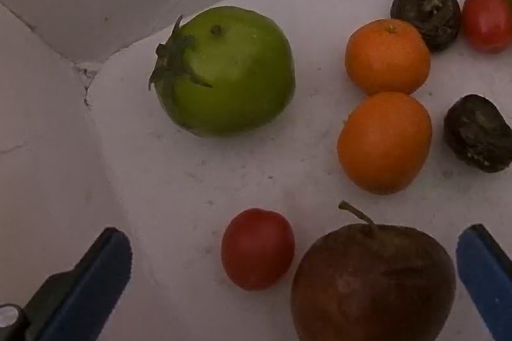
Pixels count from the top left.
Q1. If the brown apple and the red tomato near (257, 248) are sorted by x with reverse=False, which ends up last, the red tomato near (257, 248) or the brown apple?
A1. The brown apple.

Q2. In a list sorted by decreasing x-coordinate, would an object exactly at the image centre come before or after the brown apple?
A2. After.

